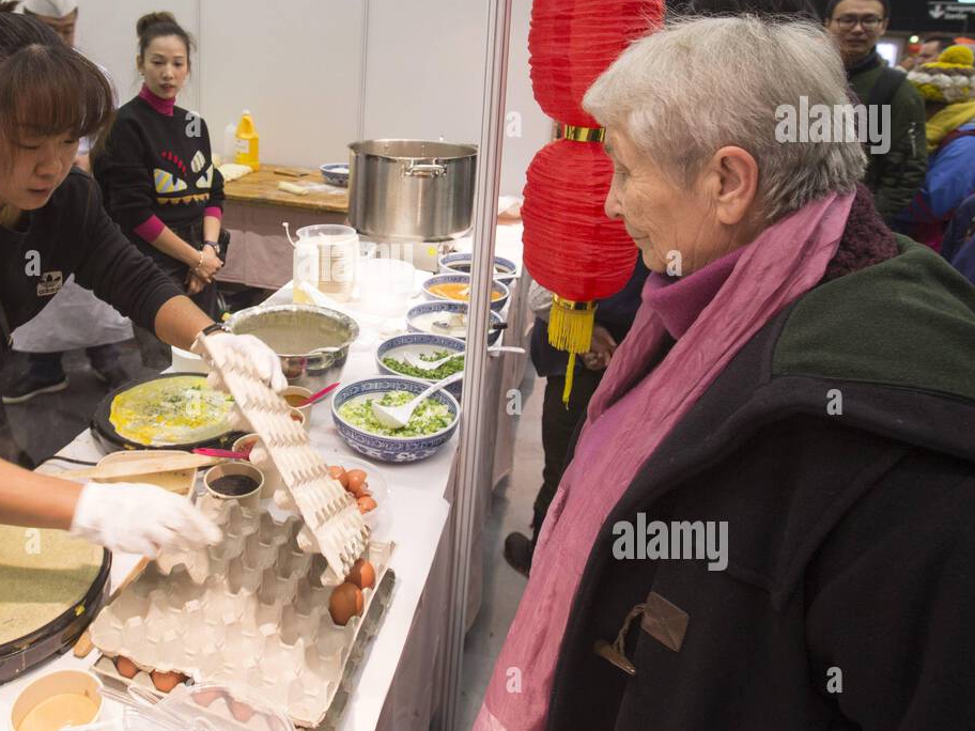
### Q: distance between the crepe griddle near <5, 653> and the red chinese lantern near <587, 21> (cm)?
112.3

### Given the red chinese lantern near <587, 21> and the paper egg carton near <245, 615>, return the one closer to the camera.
paper egg carton

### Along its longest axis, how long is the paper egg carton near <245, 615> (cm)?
30.4

